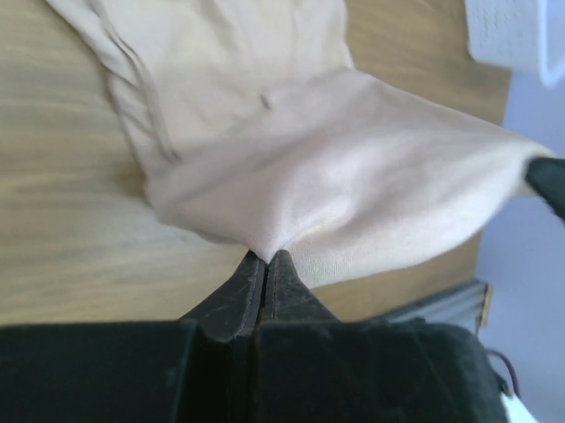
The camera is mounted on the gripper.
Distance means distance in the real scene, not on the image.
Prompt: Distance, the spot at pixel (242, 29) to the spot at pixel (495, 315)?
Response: Roughly 68.3 cm.

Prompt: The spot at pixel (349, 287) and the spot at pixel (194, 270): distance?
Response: Roughly 21.1 cm.

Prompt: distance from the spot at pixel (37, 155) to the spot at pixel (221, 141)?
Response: Roughly 12.4 cm.

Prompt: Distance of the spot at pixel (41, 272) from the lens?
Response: Roughly 23.8 cm.

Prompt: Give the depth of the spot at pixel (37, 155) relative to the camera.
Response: Roughly 22.5 cm.

